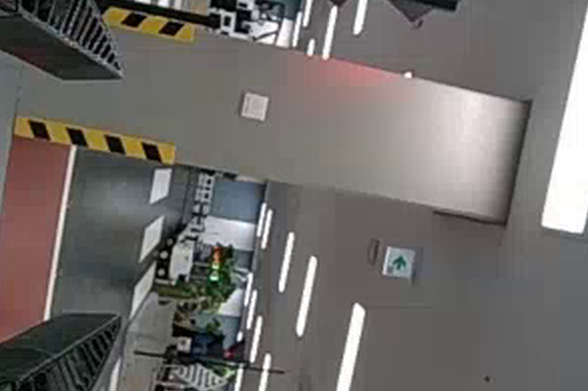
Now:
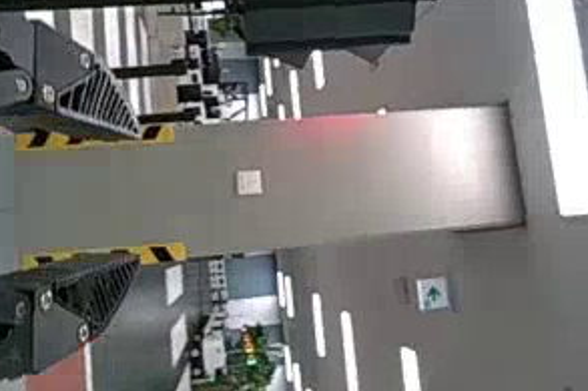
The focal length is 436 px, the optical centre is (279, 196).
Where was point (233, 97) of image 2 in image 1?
[268, 17]
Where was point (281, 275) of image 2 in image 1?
[265, 207]
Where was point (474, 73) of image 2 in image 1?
[510, 62]
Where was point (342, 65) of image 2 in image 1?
[381, 14]
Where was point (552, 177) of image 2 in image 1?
[546, 187]
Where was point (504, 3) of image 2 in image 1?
out of view
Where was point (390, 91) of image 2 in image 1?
[422, 56]
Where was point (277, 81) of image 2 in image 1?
[316, 13]
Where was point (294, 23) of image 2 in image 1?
out of view
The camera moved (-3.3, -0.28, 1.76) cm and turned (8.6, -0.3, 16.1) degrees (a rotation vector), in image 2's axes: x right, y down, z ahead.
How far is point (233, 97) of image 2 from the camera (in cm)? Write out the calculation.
Match in image 1: (268, 17)
Lens distortion: small
Without the rotation = (268, 17) rotated by (-8.6, 0.3, -16.1) degrees = (233, 98)
Parallax in y = 98 - 97 = 1 px, too small to triangulate
Depth by eye ≈ 816.3 cm
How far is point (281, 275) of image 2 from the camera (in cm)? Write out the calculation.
Match in image 1: (265, 207)
Lens distortion: small
Without the rotation = (265, 207) rotated by (-8.6, 0.3, -16.1) degrees = (280, 276)
Parallax in x = 280 - 281 = -1 px, too small to triangulate
Depth by eye ≈ 896.3 cm
